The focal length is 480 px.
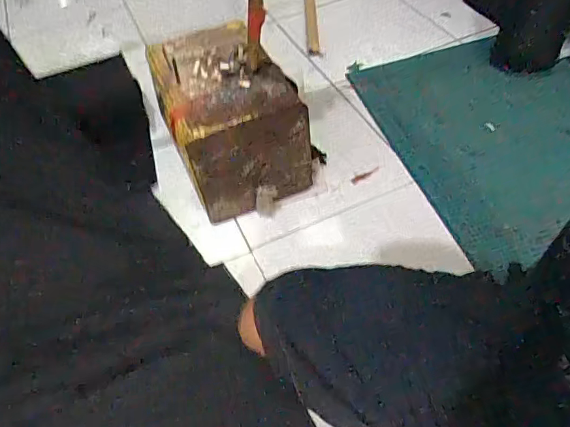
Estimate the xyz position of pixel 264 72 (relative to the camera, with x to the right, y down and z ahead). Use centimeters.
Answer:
(-3.8, -26.9, 91.3)

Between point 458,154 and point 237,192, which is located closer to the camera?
point 237,192

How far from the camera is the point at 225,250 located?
0.963m

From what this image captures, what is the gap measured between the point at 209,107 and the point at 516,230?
28.44 inches

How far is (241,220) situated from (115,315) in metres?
0.304

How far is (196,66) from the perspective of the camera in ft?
3.212

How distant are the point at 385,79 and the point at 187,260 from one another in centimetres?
76.2

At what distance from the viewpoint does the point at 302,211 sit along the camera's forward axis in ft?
3.321

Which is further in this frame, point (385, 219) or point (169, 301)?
point (385, 219)

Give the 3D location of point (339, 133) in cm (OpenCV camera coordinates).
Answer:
(13.0, -19.3, 115.5)

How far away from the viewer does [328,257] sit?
96.5 centimetres

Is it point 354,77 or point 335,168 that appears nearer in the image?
point 335,168

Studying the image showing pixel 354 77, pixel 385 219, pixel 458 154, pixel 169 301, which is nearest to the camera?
pixel 169 301

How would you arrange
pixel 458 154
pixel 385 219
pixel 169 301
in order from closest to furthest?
pixel 169 301
pixel 385 219
pixel 458 154

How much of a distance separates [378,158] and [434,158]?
0.574 ft

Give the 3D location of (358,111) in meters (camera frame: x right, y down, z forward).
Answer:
(0.190, -0.262, 1.238)

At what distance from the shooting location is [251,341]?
63.1 cm

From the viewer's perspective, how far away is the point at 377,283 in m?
0.610

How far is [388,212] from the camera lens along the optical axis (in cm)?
102.0

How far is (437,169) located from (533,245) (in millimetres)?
270

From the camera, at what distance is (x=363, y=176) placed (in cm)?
107.4

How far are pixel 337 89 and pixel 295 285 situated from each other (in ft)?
2.529

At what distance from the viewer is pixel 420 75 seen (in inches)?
53.90
